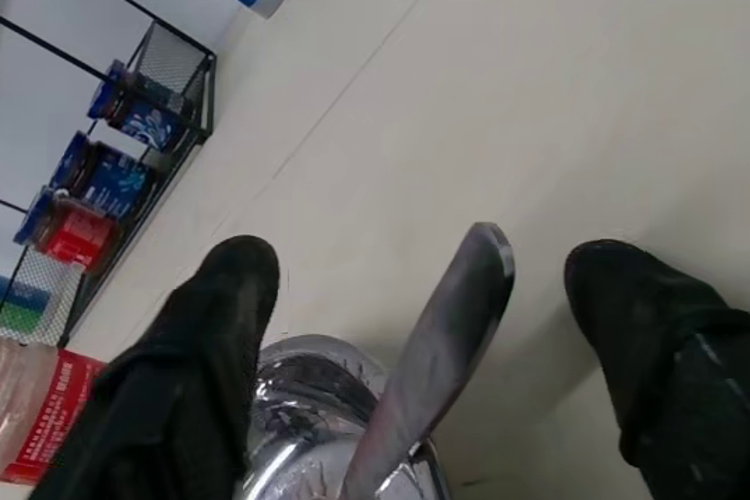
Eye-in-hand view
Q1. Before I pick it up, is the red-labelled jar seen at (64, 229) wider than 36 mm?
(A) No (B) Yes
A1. (B)

